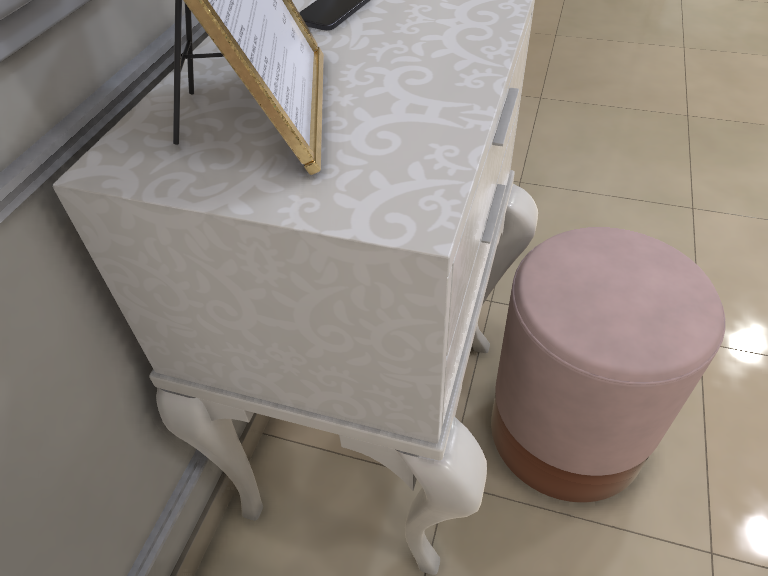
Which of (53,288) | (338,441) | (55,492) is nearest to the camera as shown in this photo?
(53,288)

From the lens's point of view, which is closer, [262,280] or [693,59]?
[262,280]

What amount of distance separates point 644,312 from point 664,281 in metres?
0.08

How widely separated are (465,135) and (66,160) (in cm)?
41.7

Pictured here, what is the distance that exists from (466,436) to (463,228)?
0.34 metres

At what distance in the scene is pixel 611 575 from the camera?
3.602 feet

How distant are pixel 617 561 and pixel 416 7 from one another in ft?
3.30

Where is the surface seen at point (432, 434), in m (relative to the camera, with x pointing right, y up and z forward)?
(0.058, -0.175, 0.725)

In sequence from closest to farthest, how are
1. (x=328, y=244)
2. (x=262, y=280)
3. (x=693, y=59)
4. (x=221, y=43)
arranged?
1. (x=221, y=43)
2. (x=328, y=244)
3. (x=262, y=280)
4. (x=693, y=59)

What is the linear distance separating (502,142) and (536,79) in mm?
1781

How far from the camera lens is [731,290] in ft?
5.06

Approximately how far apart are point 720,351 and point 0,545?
142.9 cm

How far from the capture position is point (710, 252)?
1.64 m

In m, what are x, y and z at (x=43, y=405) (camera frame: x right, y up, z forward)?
(-0.384, -0.133, 0.684)

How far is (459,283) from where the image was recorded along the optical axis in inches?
24.34

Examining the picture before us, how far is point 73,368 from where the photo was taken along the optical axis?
72.0 centimetres

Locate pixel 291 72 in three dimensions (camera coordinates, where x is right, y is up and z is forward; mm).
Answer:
(-94, 219, 617)

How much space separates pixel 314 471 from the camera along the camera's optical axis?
125.4 cm

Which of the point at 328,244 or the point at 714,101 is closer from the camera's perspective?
the point at 328,244

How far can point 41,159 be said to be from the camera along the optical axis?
598 millimetres

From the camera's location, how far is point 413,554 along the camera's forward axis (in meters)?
1.09

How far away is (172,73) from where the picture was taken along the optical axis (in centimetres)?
73.0

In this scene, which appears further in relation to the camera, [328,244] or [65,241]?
[65,241]
